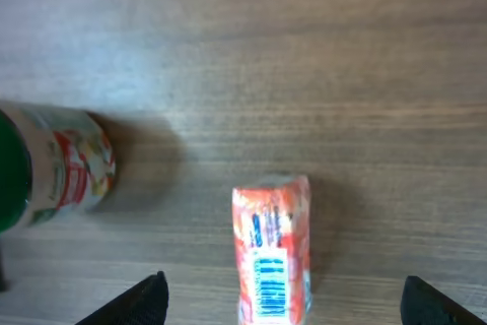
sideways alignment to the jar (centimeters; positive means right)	-11
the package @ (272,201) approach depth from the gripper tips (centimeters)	4
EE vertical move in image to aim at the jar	up
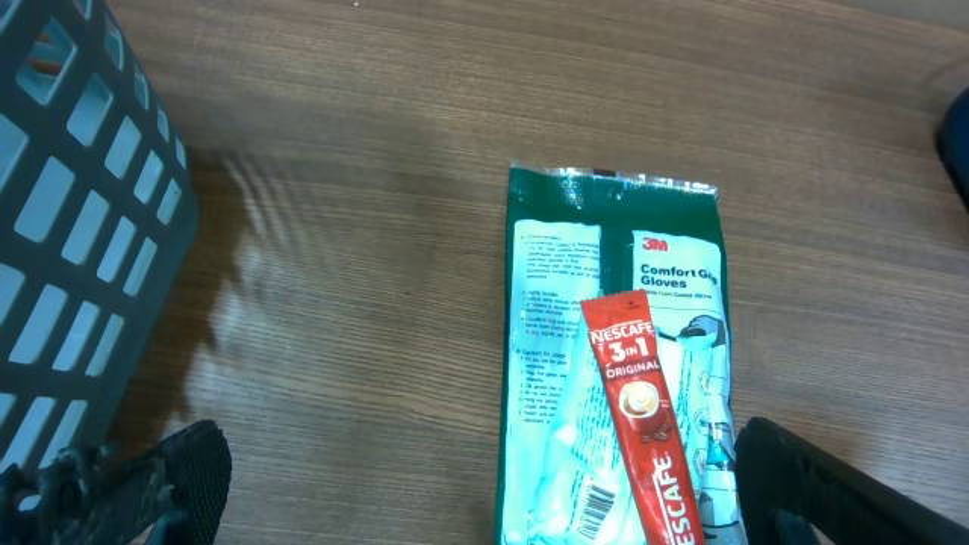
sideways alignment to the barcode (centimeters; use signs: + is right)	5
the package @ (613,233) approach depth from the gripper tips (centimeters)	20
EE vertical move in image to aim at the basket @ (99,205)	up
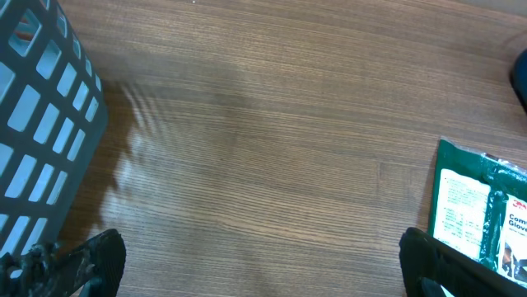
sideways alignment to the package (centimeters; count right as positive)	24
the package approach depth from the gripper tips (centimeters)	16
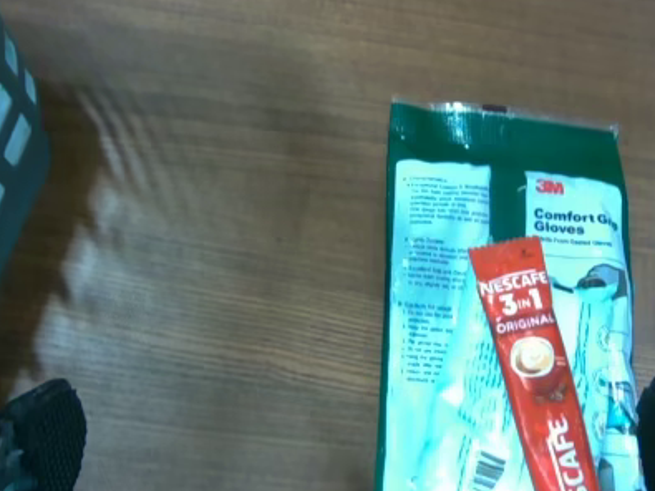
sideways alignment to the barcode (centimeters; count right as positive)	5
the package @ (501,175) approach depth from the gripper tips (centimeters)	20
